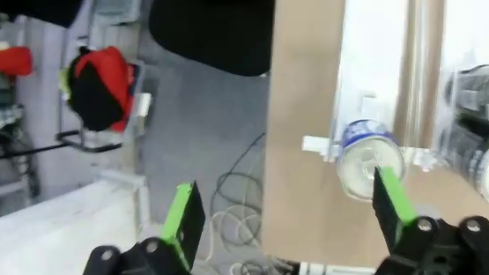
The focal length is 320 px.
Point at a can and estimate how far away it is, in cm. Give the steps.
Location: (369, 146)
Opposite edges: (338, 174), (395, 143)
Size in pixels = √((395 - 338)² + (174 - 143)²) = 65 px
Real size ≈ 4.8 cm
Depth = focal length · real size / size in pixels = 320 · 4.8 / 65 = 23.6 cm
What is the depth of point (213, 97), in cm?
139.0
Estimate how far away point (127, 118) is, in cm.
130.7
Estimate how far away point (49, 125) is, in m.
1.704
